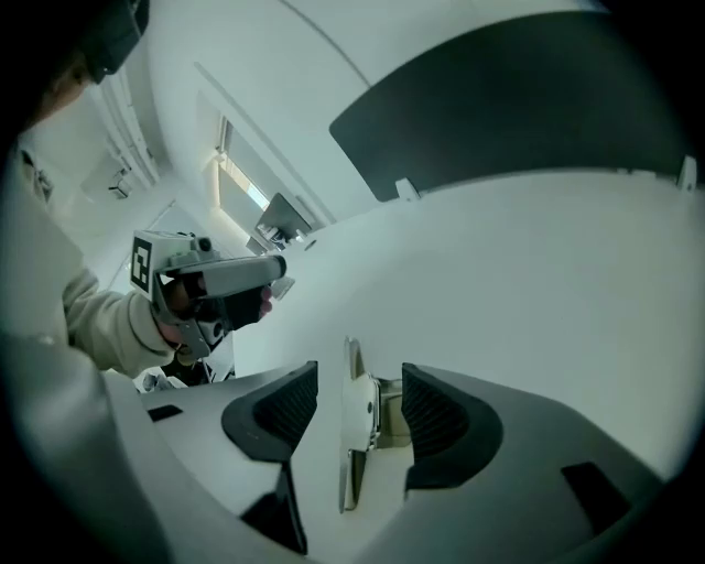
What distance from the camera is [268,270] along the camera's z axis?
15.1 cm

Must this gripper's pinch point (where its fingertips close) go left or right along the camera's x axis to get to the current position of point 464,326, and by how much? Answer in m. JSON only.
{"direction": "right", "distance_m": 0.121}

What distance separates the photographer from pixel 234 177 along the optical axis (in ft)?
3.773

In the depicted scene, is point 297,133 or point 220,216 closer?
point 297,133

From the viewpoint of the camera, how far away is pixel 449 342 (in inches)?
6.00

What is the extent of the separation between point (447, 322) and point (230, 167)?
5.770ft

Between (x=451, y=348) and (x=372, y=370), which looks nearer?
(x=451, y=348)

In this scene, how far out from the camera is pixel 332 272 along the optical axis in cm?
39.5

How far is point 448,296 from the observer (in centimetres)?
18.4

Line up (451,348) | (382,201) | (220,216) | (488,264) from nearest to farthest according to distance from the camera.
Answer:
(451,348) < (488,264) < (382,201) < (220,216)

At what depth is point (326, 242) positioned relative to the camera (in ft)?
1.848

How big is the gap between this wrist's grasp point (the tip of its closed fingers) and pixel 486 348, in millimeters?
132

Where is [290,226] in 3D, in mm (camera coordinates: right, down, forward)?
(-344, -291, 835)

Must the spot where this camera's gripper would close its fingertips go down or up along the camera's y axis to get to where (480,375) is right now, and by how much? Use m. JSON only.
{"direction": "down", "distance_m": 0.031}

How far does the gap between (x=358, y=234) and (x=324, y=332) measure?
0.283 m

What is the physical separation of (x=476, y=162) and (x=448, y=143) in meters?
0.062

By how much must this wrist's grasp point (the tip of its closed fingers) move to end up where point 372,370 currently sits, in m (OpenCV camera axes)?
(0.029, 0.055, 0.078)

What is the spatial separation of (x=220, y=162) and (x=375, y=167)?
156.7 centimetres

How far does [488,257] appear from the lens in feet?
0.573

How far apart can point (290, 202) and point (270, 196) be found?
0.560m

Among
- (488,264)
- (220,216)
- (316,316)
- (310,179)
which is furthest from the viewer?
(220,216)

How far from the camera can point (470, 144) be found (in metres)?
0.210

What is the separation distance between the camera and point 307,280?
0.453 metres

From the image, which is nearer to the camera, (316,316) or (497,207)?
(497,207)

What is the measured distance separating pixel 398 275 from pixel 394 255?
0.055m

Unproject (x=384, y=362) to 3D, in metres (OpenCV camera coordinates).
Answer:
(0.036, 0.096, 0.181)

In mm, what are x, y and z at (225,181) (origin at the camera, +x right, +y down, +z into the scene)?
(-1285, -990, 1259)
